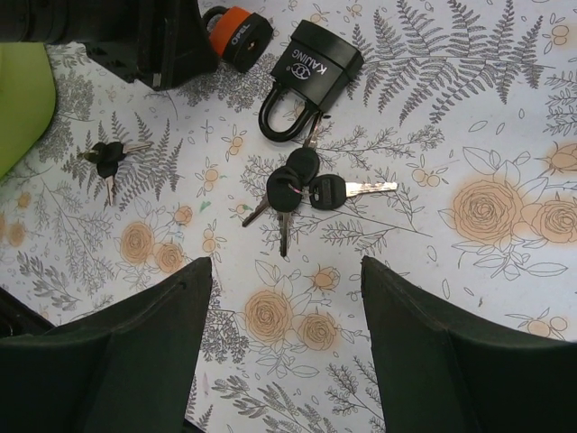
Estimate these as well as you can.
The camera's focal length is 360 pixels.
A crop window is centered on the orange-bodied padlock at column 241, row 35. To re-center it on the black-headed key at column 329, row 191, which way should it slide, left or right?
Right
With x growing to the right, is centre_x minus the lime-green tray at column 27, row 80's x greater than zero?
Yes
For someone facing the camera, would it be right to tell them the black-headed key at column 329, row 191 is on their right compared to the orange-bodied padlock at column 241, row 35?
No
